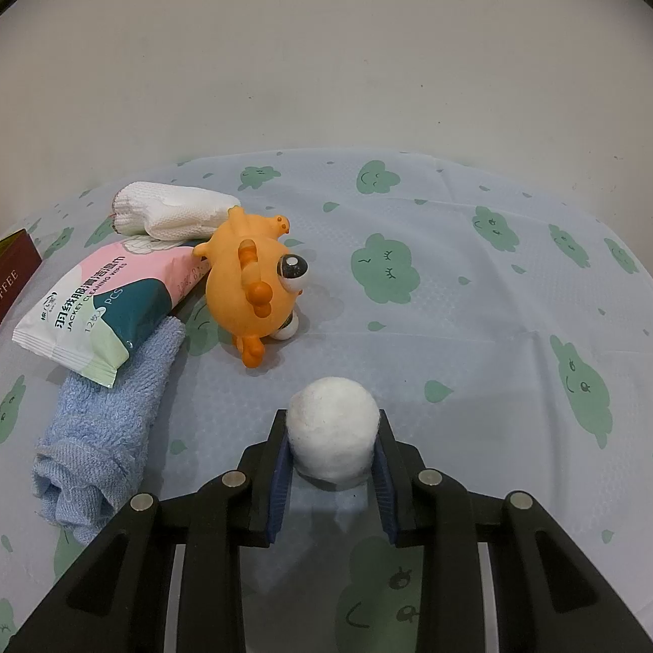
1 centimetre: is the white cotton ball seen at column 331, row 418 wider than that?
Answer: Yes.
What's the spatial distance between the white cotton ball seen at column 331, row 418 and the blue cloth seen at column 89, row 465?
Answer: 8.0 centimetres.
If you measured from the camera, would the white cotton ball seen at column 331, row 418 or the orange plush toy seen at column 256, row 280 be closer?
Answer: The white cotton ball.
